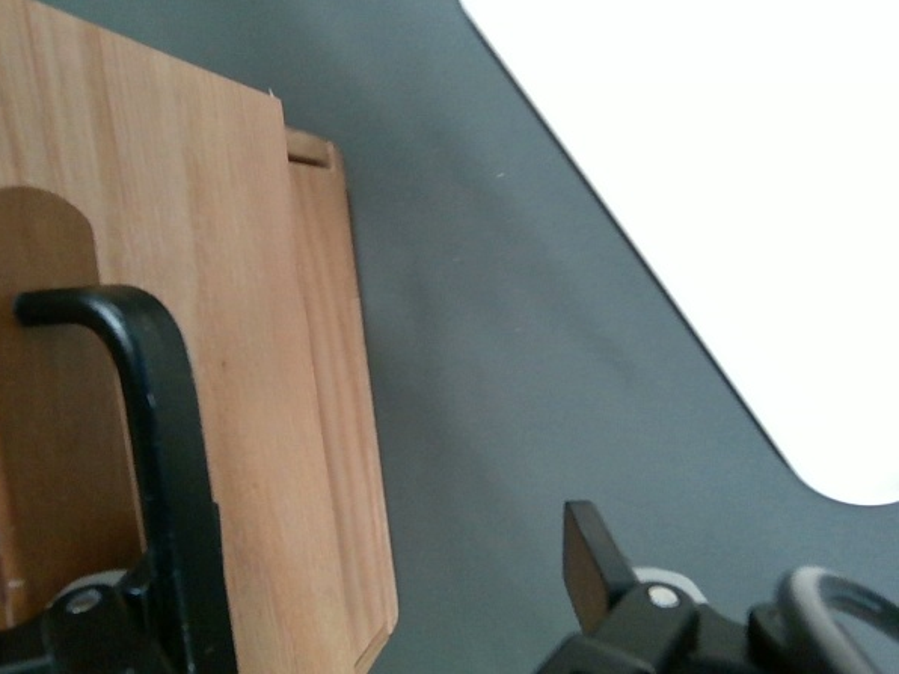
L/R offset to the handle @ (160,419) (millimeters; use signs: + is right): -41
